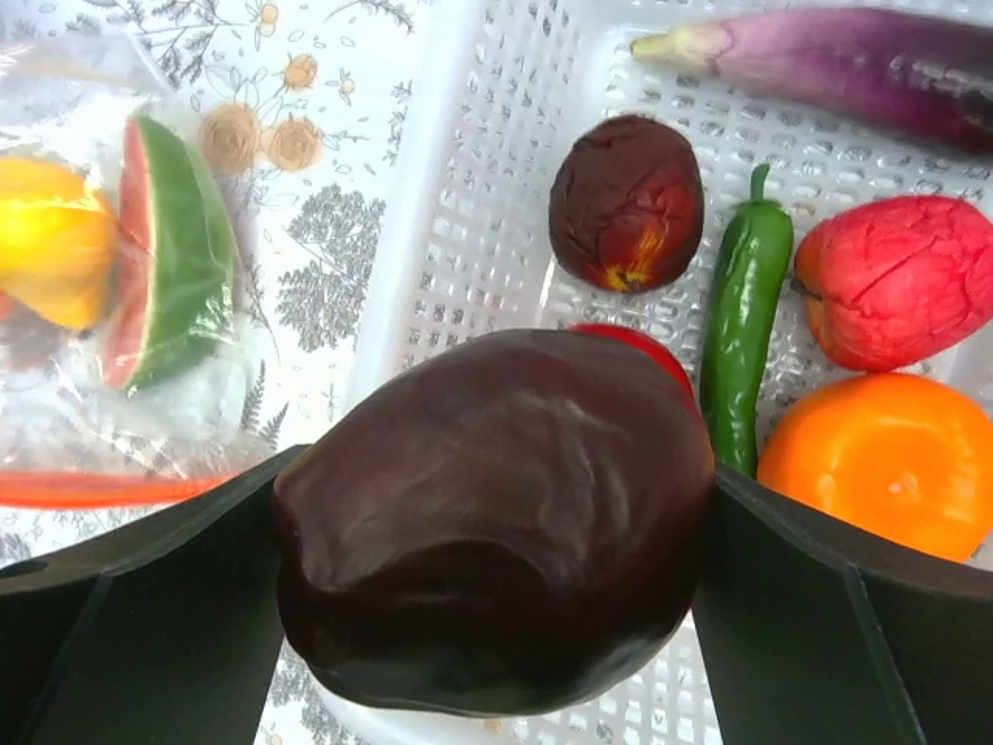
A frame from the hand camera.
Direction check: does moving the watermelon slice to the orange ball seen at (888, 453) mean going left or right in the image? right
Which way, up or down in the image, would the watermelon slice have to slide to end up at the orange ball? down
